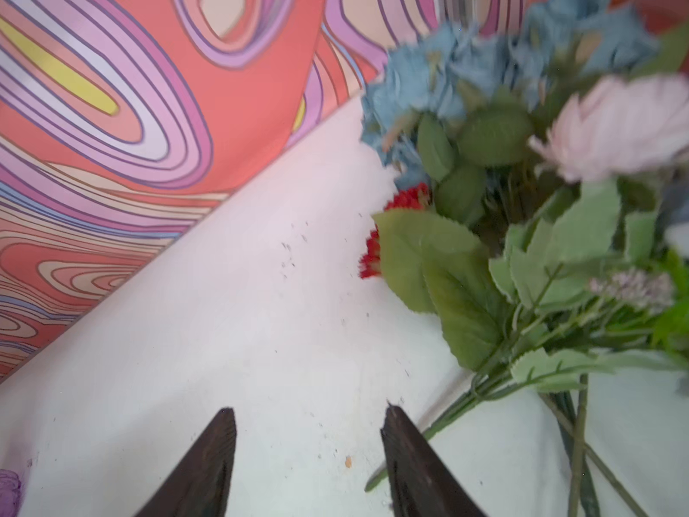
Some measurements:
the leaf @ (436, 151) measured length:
4.6 centimeters
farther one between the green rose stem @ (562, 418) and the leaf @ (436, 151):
the leaf
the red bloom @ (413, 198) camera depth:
23.1 centimeters
